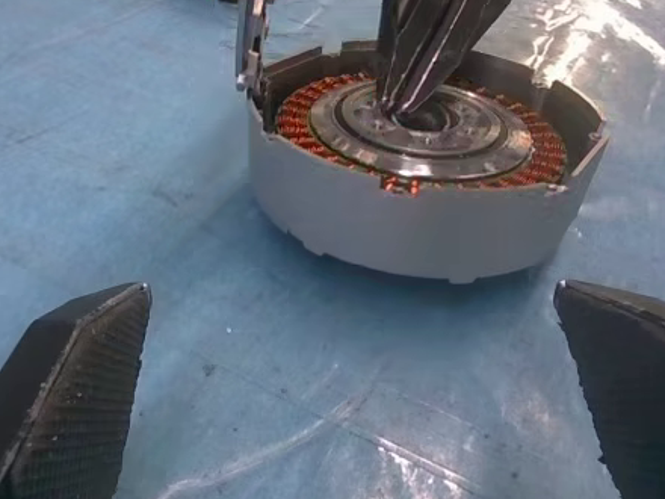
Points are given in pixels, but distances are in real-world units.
how far away is point (262, 167) from point (324, 395)
0.056 m
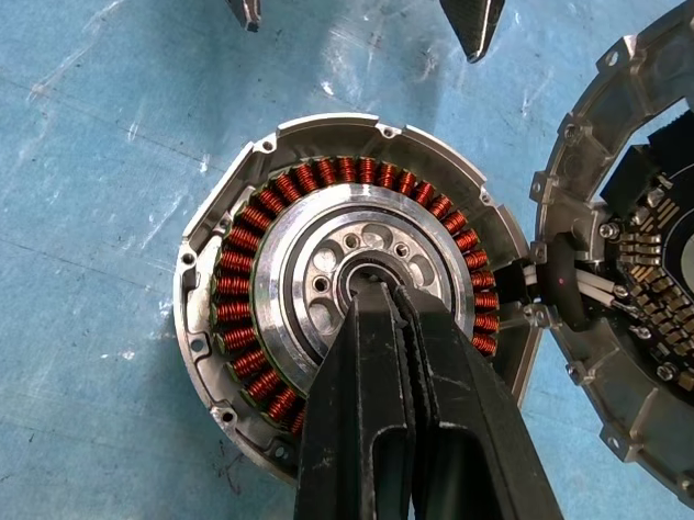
how far away is point (570, 353) from point (255, 451)
0.079 m
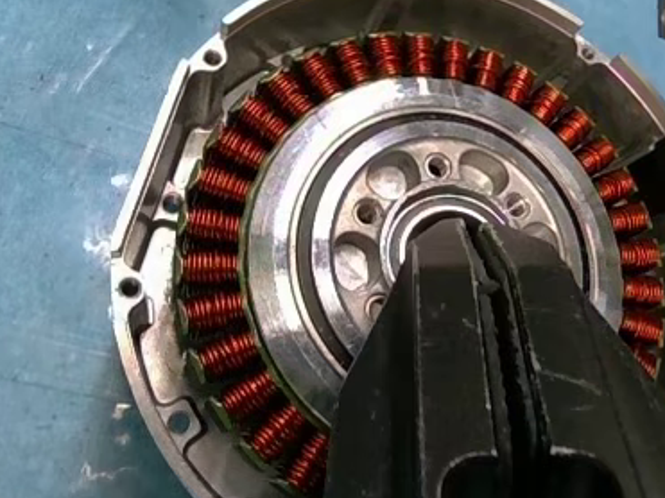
how far away is point (384, 446) from point (606, 278)
0.060 m
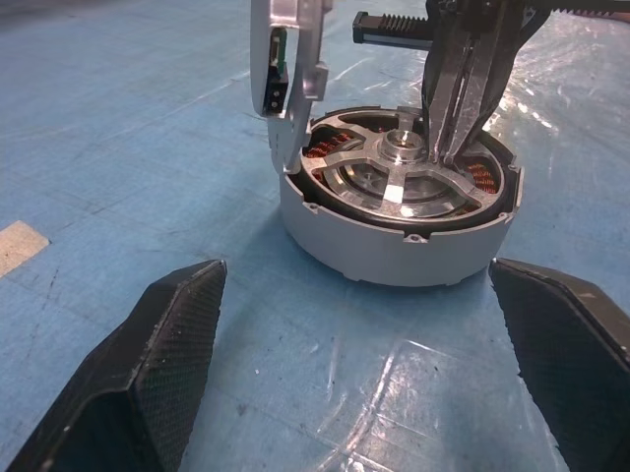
how far away is point (9, 88) from point (111, 41)
0.111 m
